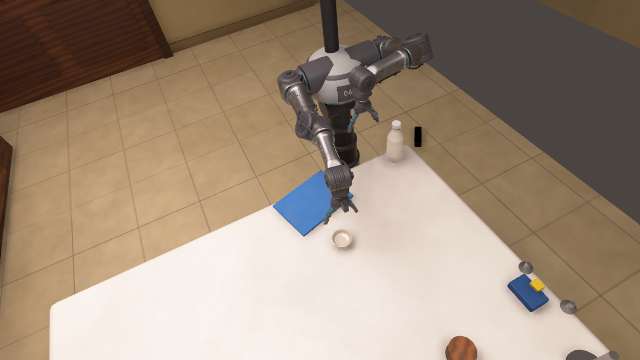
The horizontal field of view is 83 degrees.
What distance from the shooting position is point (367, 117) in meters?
2.714

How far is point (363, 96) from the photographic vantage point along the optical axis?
1053 millimetres

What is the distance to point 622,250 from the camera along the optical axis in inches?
73.62

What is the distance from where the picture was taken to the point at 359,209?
1.286m

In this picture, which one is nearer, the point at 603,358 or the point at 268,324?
the point at 603,358

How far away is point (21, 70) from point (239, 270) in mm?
3207

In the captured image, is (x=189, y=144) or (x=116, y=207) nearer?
(x=116, y=207)

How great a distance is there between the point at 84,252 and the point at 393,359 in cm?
204.9

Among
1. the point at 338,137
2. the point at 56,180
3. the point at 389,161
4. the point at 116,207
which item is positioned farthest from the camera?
the point at 56,180

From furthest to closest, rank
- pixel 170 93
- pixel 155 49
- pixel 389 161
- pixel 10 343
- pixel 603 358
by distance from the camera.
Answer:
1. pixel 155 49
2. pixel 170 93
3. pixel 10 343
4. pixel 389 161
5. pixel 603 358

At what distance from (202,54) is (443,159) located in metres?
2.518

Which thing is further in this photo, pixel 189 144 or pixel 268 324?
pixel 189 144

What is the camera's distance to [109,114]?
3.075m

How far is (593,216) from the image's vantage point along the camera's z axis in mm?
2008

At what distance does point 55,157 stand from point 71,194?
0.490 m

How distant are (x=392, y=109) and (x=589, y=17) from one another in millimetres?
2025

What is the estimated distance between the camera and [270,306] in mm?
1097

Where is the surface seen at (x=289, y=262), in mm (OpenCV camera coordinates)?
(-99, 269, 1183)

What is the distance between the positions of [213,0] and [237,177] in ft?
6.661

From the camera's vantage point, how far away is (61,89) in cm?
334.5

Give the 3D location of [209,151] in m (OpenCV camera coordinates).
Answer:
(-0.810, -0.209, 2.659)

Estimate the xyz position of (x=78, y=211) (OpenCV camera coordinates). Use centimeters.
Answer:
(-161.3, 21.0, 242.4)

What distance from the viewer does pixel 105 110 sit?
122.72 inches
